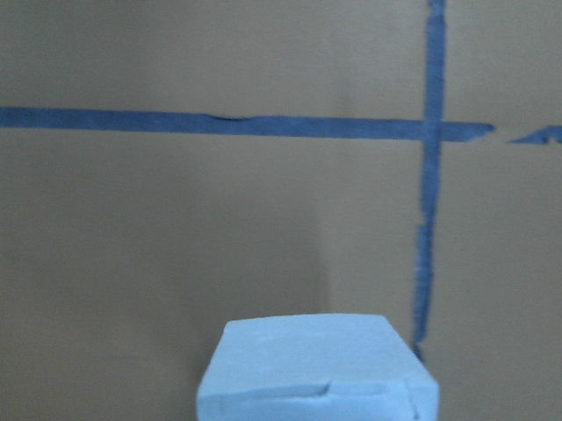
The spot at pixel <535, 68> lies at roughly 206 millimetres from the camera.
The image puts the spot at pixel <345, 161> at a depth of 202 millimetres.
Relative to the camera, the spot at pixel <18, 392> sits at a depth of 196 millimetres.
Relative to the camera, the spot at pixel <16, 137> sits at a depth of 196 millimetres.
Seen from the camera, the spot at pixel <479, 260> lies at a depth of 205 millimetres.
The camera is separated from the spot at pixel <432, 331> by 205 millimetres.
